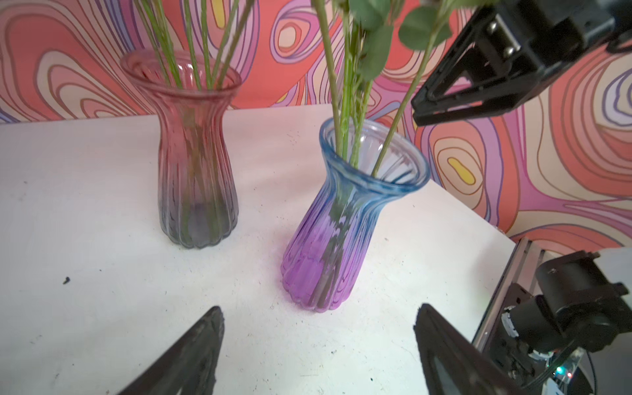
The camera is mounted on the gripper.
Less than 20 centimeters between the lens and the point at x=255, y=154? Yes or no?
No.
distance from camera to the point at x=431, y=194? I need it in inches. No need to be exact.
I'd estimate 23 inches.
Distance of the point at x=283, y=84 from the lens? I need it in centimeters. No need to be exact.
The point at x=283, y=84 sits about 73 centimeters away.
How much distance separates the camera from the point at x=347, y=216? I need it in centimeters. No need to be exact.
Looks like 20 centimeters.
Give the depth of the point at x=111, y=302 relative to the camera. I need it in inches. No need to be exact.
I'd estimate 10 inches.
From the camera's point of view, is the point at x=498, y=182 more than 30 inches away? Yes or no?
No.
